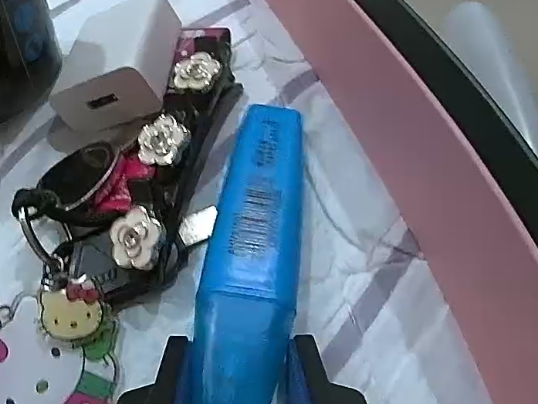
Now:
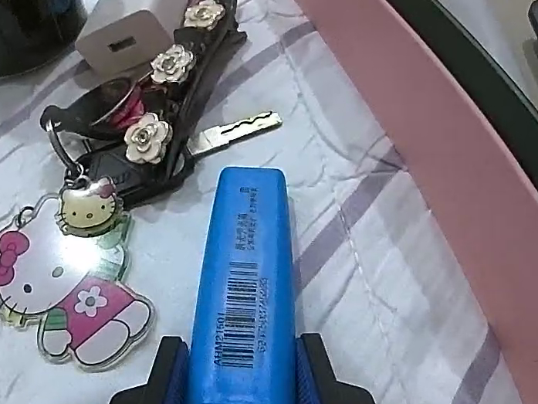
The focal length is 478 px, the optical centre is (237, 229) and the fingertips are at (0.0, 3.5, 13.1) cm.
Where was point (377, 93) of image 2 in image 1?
[389, 162]
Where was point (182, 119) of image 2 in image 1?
[174, 206]
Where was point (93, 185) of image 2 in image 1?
[75, 285]
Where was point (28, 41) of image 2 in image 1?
out of view
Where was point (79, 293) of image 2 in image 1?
out of view
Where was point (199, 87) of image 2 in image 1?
[193, 163]
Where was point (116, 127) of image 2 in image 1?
[98, 209]
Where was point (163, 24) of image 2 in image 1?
[149, 81]
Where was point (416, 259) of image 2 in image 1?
[432, 367]
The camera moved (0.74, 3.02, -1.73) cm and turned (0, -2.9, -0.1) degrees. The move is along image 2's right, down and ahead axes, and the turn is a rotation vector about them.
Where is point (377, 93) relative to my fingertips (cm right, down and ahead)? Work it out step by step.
Same point in image 1: (389, 162)
Lens distortion: too large to triangulate
Depth by eye ≈ 16.3 cm
Right of the camera ≈ 5.1 cm
Down from the camera ≈ -4.9 cm
Offset = (right, down, depth) − fingertips = (5.1, -4.9, 16.3) − (0.0, 3.5, 13.1) = (5.1, -8.4, 3.2) cm
Between the fingers? no
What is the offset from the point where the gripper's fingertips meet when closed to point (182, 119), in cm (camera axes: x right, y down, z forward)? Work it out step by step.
Same point in image 1: (174, 206)
Lens distortion: small
Corrected for the turn = (174, 206) rotated by (0, 2.9, 0.1) degrees = (199, 206)
Disparity in y = 206 − 119 = 87 px
Pixels from centre = 206 − 229 = -23 px
Depth = (focal length × move down − pixels from centre × move ahead) / disparity = (478 × 3.02 − (-23) × (-1.73)) / 87 = (1443.56 − 39.79) / 87 = 1403.77 / 87 = 16.1 cm
Right of the camera = (x − centre x) × depth / focal length = (182 − 237) × 16.1 / 478 = -1.9 cm
Down from the camera = (y − centre y) × depth / focal length = (119 − 229) × 16.1 / 478 = -3.7 cm
Offset = (right, down, depth) − fingertips = (-1.9, -3.7, 16.1) − (0.0, 3.5, 13.1) = (-1.9, -7.2, 3.0) cm
Between the fingers? no
